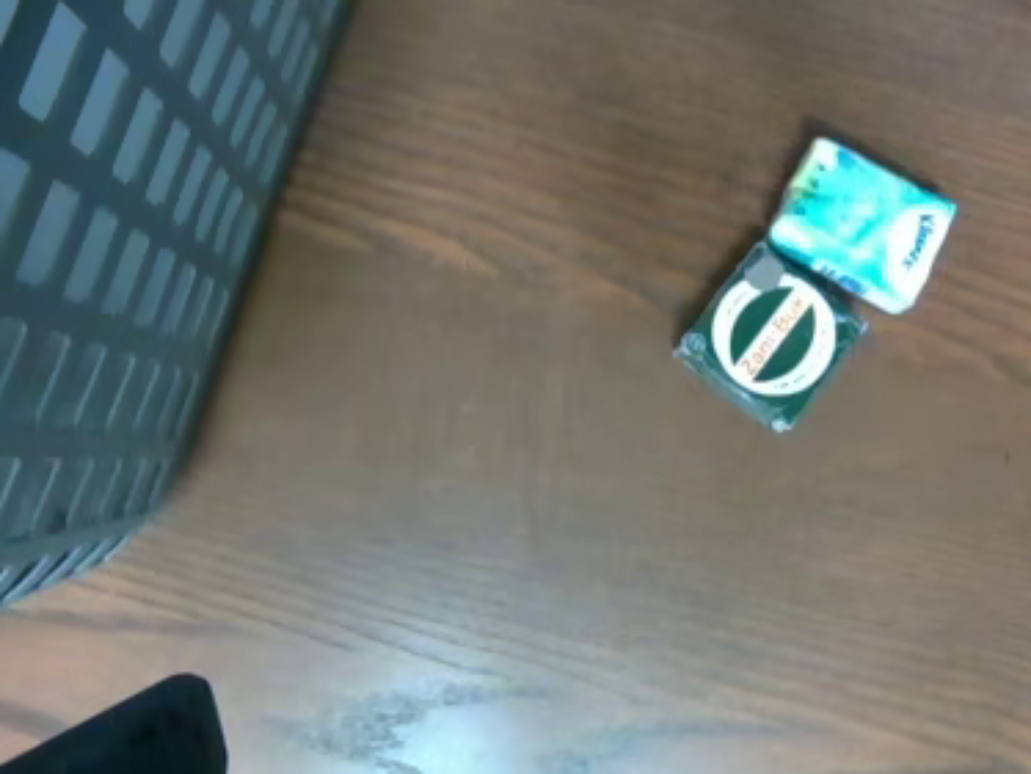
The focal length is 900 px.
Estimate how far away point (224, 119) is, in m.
0.311
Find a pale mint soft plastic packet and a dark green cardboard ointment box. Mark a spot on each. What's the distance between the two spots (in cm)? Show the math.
Pale mint soft plastic packet: pixel (864, 224), depth ≈ 40.1 cm
Dark green cardboard ointment box: pixel (770, 340), depth ≈ 40.0 cm
Gap across the image ≈ 6.7 cm
Depth gap = 40.1 - 40.0 = 0.1 cm
Distance = sqrt(gap across the image^2 + depth gap^2) = sqrt(6.7^2 + 0.1^2) = 6.7 cm
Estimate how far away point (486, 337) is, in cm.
41.7
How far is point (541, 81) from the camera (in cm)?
42.9
